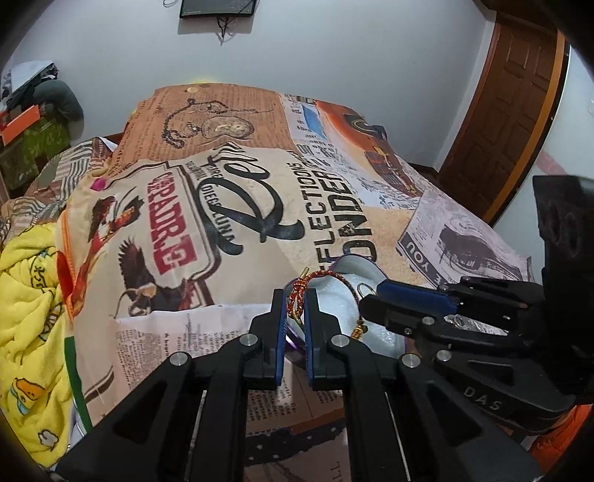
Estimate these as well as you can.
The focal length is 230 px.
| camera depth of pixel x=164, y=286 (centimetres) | 16 |
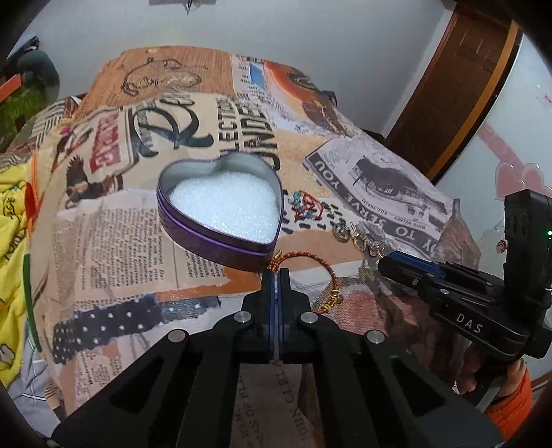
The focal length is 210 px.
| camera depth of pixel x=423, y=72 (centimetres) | 128 |
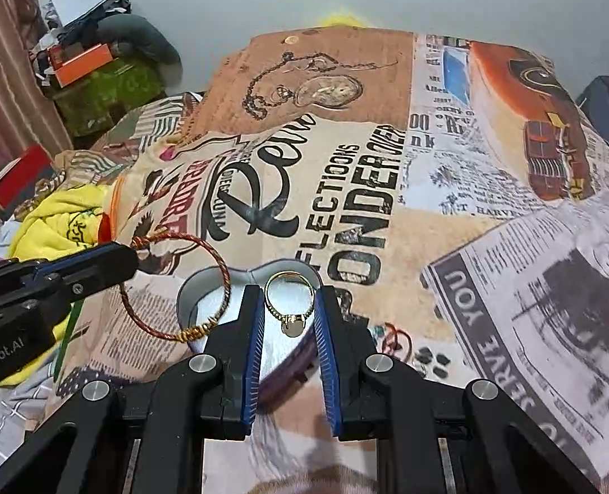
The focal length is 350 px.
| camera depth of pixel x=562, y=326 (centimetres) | 20 |
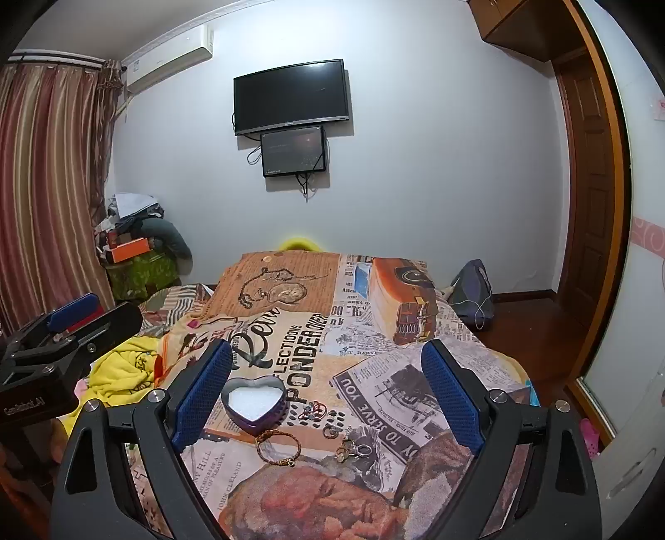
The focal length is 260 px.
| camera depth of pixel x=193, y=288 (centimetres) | 118 |
